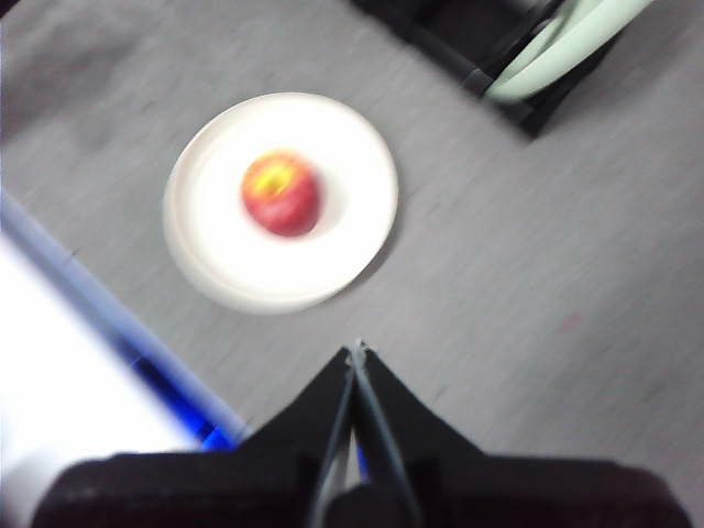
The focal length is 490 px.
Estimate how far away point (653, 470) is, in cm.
40.4
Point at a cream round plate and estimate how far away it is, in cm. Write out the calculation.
Pixel: (248, 268)
Endpoints: (195, 285), (363, 117)
Apparent size = sqrt((363 - 195)**2 + (285 - 117)**2) = 238 px
Real size ~ 22.0 cm
Distance = focal length * real size / apparent size = 490 * 22.0 / 238 = 45.3 cm
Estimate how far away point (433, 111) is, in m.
0.502
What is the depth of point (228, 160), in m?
0.475
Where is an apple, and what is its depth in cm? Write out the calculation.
Pixel: (279, 189)
Endpoints: (280, 151), (280, 234)
Apparent size = 234 - 151 = 83 px
Real size ~ 7.0 cm
Distance = focal length * real size / apparent size = 490 * 7.0 / 83 = 41.3 cm
